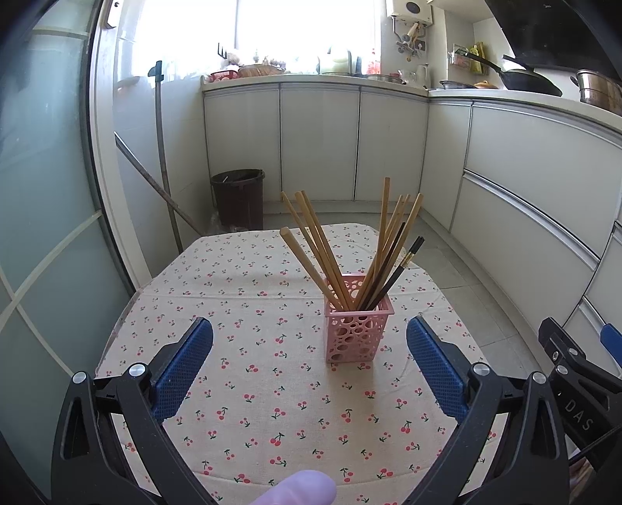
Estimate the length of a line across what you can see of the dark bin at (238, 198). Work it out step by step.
Real span ~ 22.5 cm
Edges: (214, 197), (263, 199)
Span in pixels = sqrt((263 - 214)**2 + (199 - 197)**2) = 49 px
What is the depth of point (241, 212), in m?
1.03
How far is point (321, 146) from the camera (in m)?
1.15
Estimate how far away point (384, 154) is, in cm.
118.5
